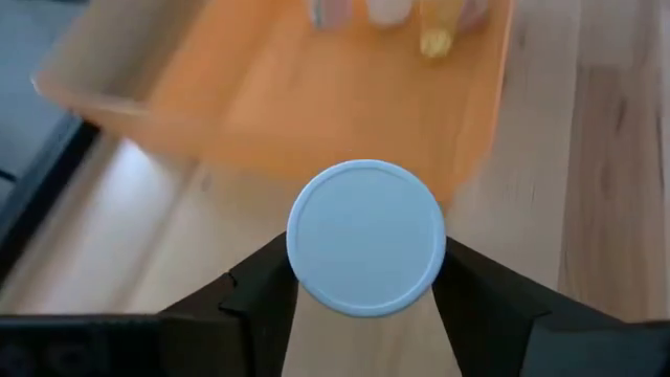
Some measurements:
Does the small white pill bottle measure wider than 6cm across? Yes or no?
No
